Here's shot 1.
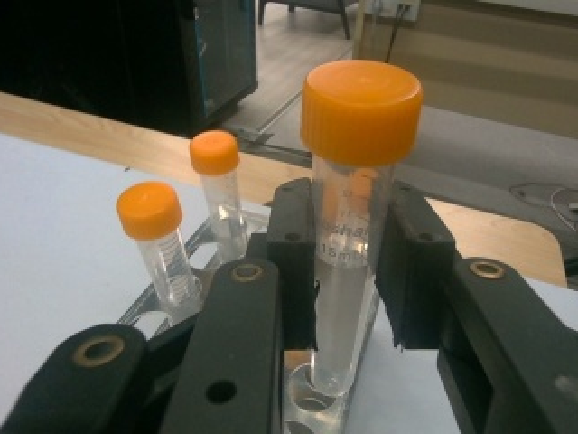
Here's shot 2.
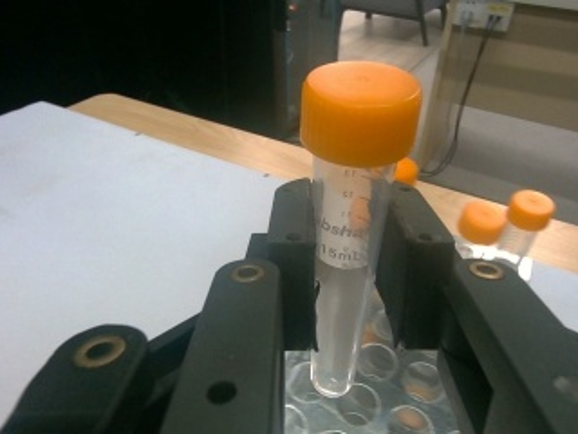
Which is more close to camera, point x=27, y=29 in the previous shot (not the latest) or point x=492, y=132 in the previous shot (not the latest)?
point x=27, y=29 in the previous shot (not the latest)
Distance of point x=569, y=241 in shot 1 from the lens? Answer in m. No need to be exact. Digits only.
1.4
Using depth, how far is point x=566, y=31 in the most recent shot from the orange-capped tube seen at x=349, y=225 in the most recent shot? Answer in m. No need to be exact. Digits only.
1.4
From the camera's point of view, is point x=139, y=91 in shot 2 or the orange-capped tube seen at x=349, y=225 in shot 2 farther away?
point x=139, y=91 in shot 2
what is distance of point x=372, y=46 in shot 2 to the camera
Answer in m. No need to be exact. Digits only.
3.1
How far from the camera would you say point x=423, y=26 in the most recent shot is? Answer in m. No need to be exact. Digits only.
3.1
